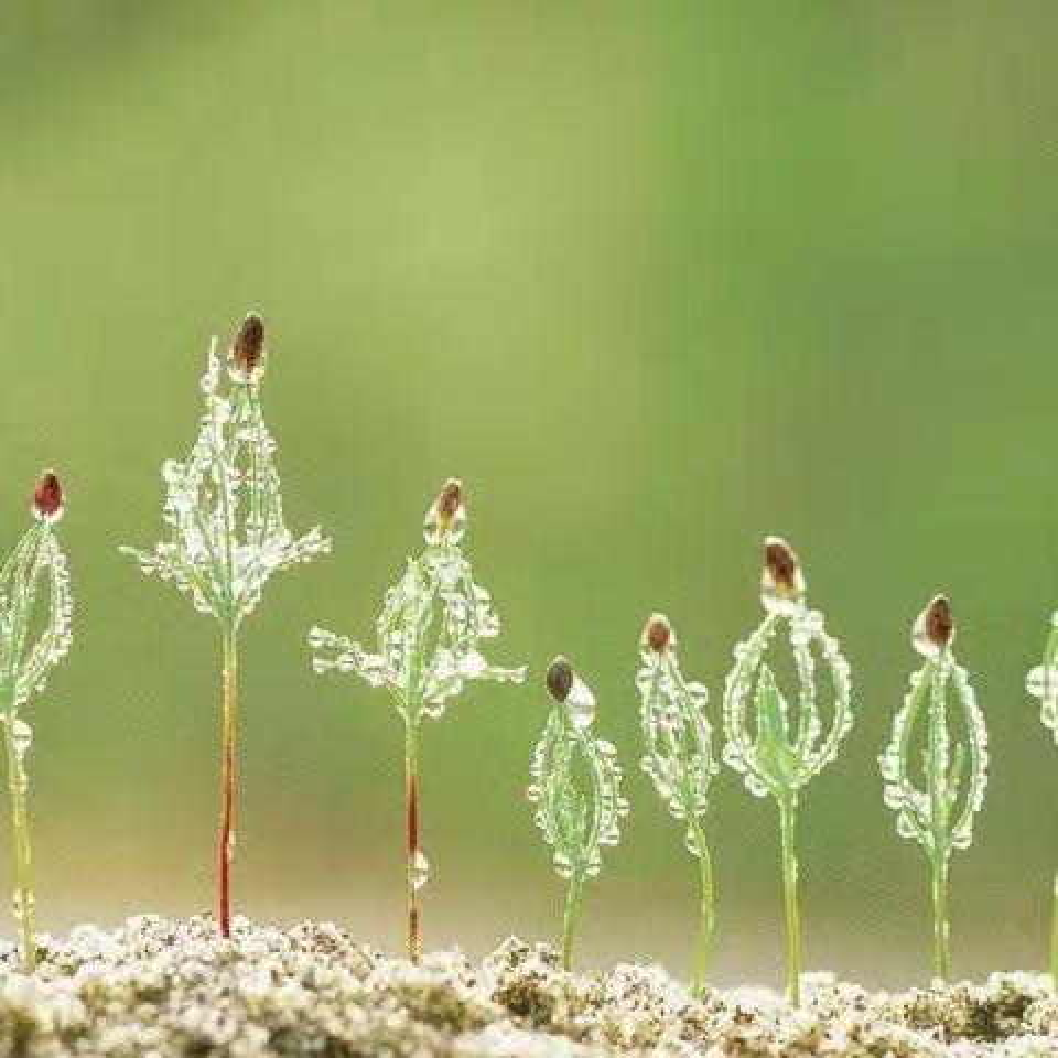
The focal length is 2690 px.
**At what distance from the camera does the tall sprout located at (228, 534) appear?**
About 219 mm.

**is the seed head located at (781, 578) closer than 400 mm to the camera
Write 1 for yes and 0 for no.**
1

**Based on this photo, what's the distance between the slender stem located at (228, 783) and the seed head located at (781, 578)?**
About 48 mm.

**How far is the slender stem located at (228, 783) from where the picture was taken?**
About 218 mm.

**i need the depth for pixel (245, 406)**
About 218 mm.

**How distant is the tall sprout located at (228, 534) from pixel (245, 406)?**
About 11 mm.

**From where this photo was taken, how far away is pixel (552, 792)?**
About 230 mm.

